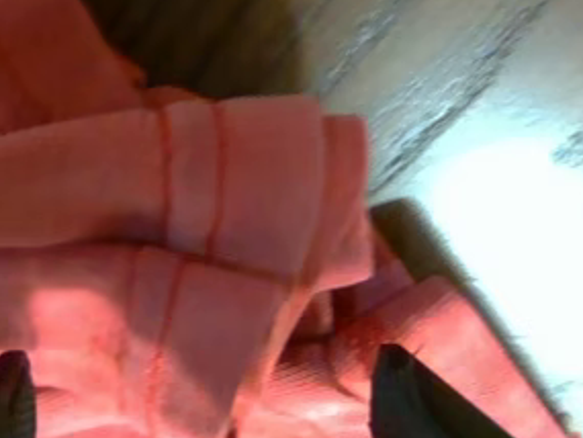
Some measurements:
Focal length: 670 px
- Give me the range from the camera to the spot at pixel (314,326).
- 10.5 centimetres
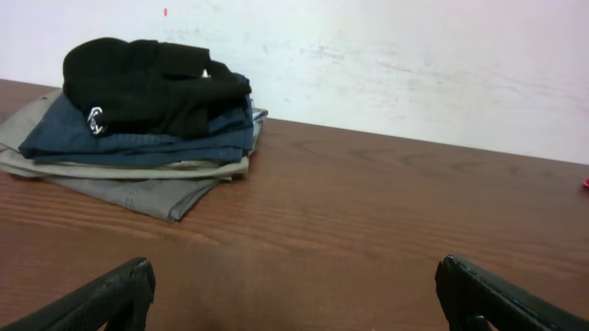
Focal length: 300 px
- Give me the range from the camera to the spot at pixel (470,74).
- 57.2 centimetres
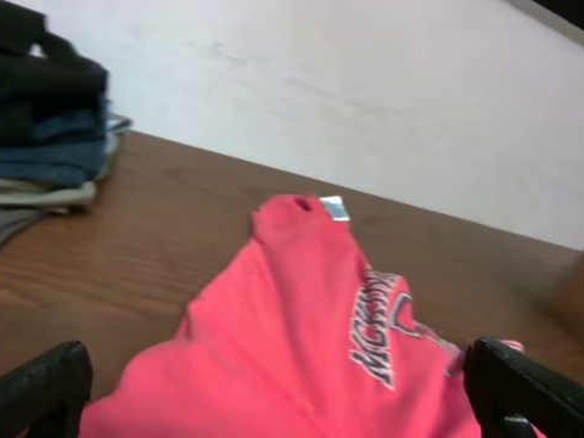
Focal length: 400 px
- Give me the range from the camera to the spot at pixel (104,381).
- 24.8 centimetres
